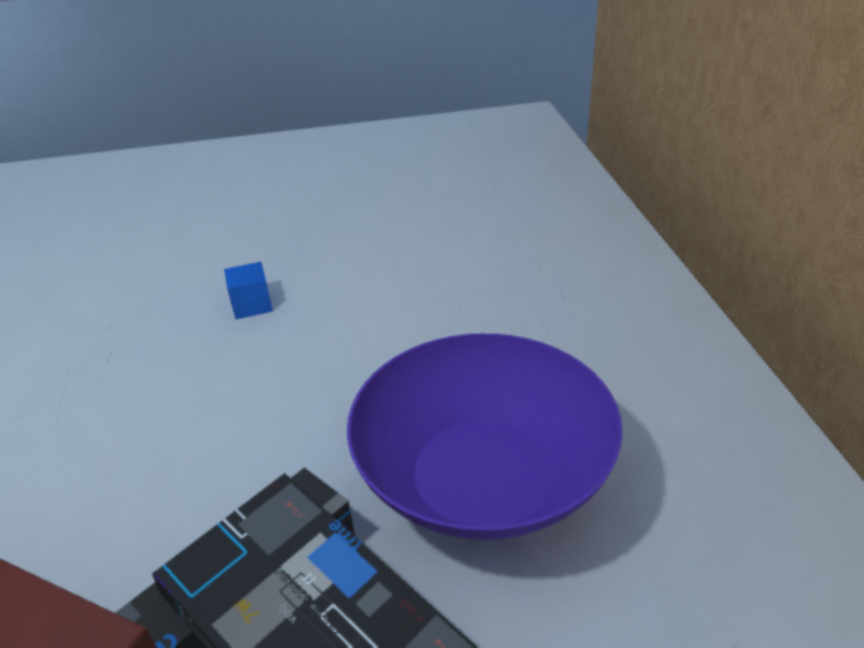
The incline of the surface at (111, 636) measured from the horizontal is 0 deg.
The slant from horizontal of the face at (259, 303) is 90 deg.
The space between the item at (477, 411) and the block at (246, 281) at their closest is 6in.
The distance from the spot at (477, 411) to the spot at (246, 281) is 8in.
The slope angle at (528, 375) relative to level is 53 deg.
